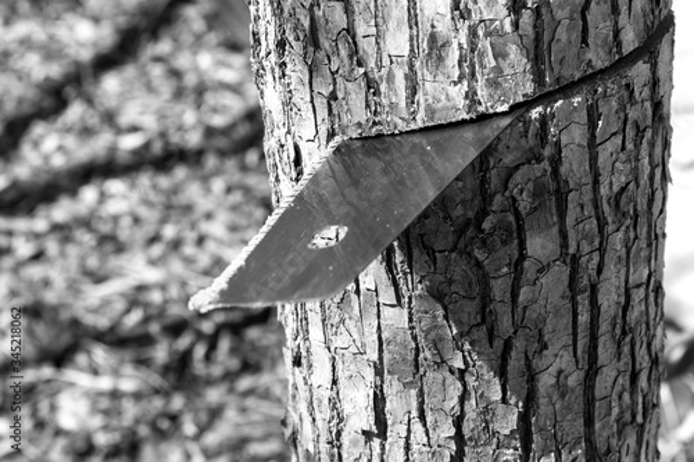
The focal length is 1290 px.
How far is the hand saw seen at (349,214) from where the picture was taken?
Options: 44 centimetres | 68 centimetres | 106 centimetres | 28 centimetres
44 centimetres
